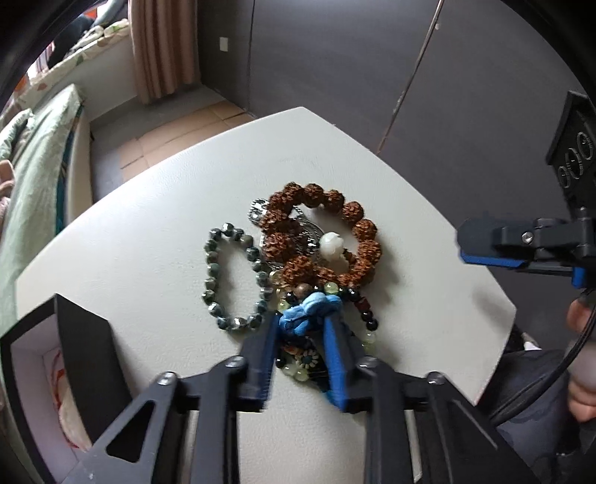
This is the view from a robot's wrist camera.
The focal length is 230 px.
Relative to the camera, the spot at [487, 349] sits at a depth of 14 cm.
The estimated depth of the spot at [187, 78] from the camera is 101 cm.
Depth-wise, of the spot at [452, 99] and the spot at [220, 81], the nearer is the spot at [452, 99].
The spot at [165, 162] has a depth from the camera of 19 cm.
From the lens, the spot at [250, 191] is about 18 cm away.
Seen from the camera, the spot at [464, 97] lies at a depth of 30 cm.
